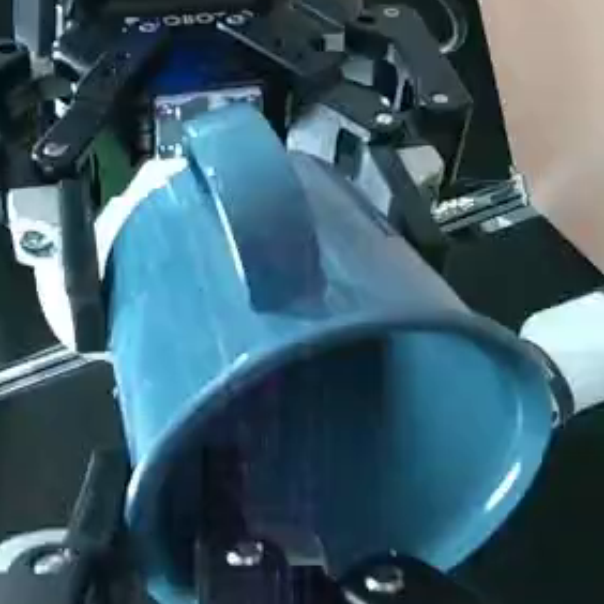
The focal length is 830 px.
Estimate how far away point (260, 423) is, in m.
0.176
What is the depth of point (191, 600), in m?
0.140
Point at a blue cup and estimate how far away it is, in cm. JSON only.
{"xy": [290, 339], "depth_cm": 12.6}
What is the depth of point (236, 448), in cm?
15.1
